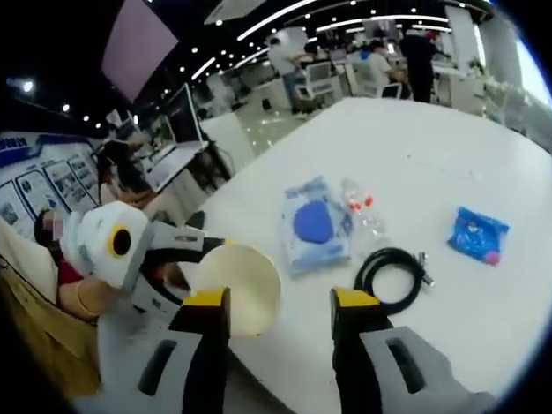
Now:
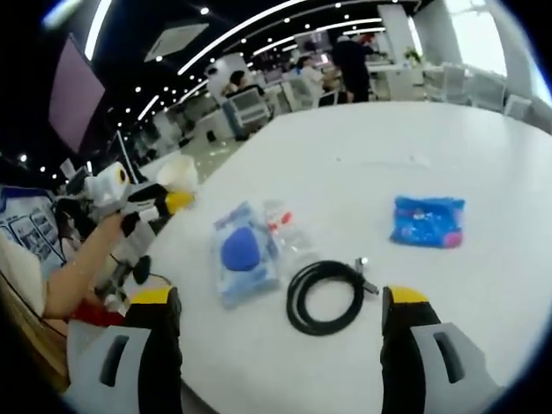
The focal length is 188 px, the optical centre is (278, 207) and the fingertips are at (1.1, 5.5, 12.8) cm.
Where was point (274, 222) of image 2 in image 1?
[357, 203]
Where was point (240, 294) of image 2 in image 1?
[311, 264]
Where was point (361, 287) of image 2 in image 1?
[421, 278]
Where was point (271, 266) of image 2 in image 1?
[346, 243]
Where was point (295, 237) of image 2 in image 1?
[376, 220]
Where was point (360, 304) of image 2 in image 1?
[416, 293]
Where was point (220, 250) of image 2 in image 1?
[291, 218]
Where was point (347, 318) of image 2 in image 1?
[405, 303]
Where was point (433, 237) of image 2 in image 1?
[479, 250]
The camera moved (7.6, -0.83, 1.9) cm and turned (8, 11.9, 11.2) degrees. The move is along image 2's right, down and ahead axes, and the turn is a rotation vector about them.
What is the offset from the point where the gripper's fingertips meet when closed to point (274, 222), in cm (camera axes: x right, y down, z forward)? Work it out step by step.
Same point in image 1: (357, 203)
Lens distortion: too large to triangulate
Estimated depth ≈ 30.2 cm
Right of the camera = (x − centre x) × depth / focal length = (274 − 278) × 30.2 / 188 = -0.6 cm
Down from the camera = (y − centre y) × depth / focal length = (222 − 207) × 30.2 / 188 = 2.4 cm
Offset = (right, down, depth) − fingertips = (-0.6, 2.4, 30.2) − (1.1, 5.5, 12.8) = (-1.7, -3.1, 17.4) cm
Would the fingertips close on that exact spot? no
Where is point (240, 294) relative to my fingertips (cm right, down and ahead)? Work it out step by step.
Same point in image 1: (311, 264)
Lens distortion: too large to triangulate
Estimated depth ≈ 26.7 cm
Right of the camera ≈ -6.0 cm
Down from the camera ≈ 13.5 cm
Offset = (right, down, depth) − fingertips = (-6.0, 13.5, 26.7) − (1.1, 5.5, 12.8) = (-7.1, 8.0, 13.9) cm
Would the fingertips close on that exact spot? no
